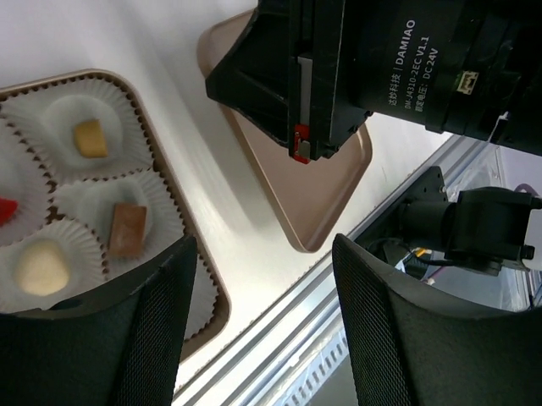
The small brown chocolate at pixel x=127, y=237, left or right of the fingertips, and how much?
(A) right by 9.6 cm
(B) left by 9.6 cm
(B)
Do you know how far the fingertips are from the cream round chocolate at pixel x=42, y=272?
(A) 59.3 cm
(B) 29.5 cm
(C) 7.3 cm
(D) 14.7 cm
(D)
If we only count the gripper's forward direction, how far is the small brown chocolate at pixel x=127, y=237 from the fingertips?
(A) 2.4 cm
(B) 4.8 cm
(B)
